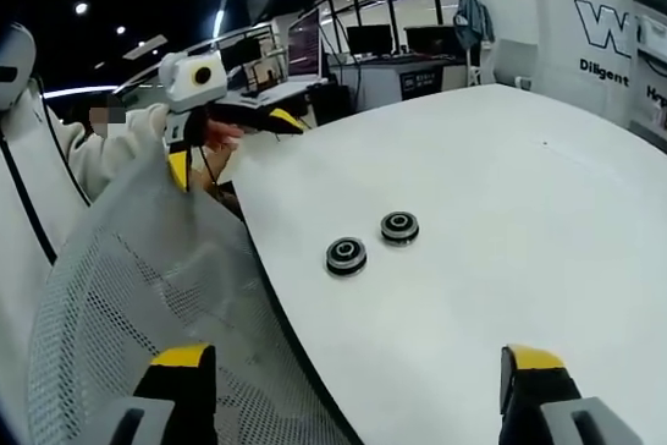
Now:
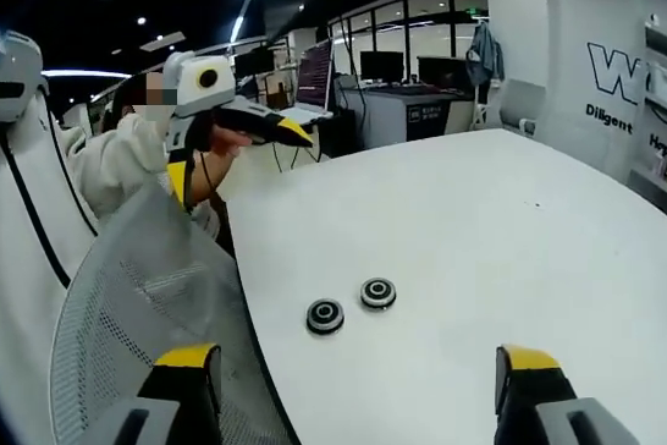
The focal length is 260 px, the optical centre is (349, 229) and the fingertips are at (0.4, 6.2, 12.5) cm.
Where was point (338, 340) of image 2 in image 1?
[360, 280]
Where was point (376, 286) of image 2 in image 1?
[397, 219]
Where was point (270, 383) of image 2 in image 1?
[293, 340]
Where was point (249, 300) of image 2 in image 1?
[263, 255]
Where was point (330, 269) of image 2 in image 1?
[345, 212]
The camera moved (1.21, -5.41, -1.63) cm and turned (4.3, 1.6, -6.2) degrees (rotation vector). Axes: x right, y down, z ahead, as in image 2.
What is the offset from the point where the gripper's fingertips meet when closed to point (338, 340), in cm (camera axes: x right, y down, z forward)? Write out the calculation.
Match in image 1: (360, 280)
Lens distortion: too large to triangulate
Depth by eye ≈ 27.5 cm
Right of the camera ≈ -1.3 cm
Down from the camera ≈ 12.7 cm
Offset = (right, down, depth) - fingertips = (-1.3, 12.7, 27.5) - (0.4, 6.2, 12.5) = (-1.7, 6.5, 15.0) cm
Between the fingers? no
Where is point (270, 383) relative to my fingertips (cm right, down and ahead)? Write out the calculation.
Match in image 1: (293, 340)
Lens distortion: too large to triangulate
Depth by eye ≈ 25.5 cm
Right of the camera ≈ -9.2 cm
Down from the camera ≈ 18.0 cm
Offset = (right, down, depth) - fingertips = (-9.2, 18.0, 25.5) - (0.4, 6.2, 12.5) = (-9.6, 11.8, 13.0) cm
Between the fingers? no
